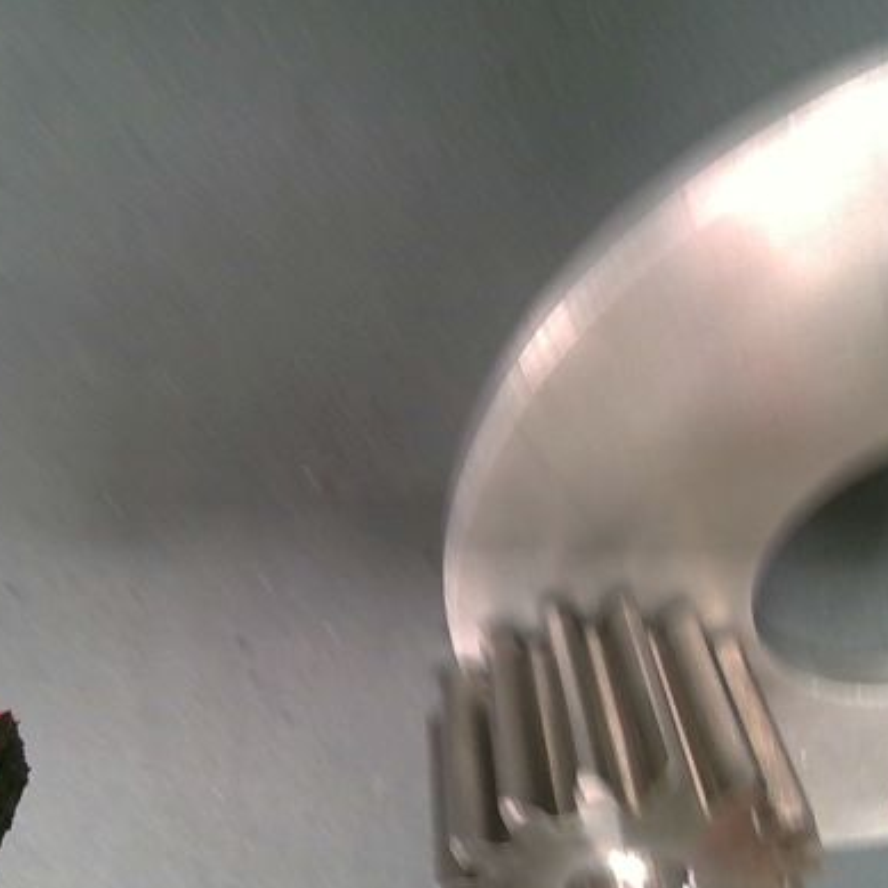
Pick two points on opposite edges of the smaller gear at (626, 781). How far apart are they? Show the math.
True size ≈ 4.1 cm
Opposite edges: (433, 793), (796, 772)
Apparent size = √((796 - 433)² + (793 - 772)²) = 364 px
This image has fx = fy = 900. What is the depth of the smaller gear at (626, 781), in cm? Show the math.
Distance from the camera = focal length · true size / apparent size = 900 · 4.1 / 364 = 10.1 cm
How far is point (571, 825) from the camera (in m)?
0.097
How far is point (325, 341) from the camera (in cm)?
10.9
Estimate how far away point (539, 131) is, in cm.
9.5
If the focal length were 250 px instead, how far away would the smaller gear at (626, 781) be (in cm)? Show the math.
Distance from the camera = focal length · true size / apparent size = 250 · 4.1 / 364 = 2.8 cm
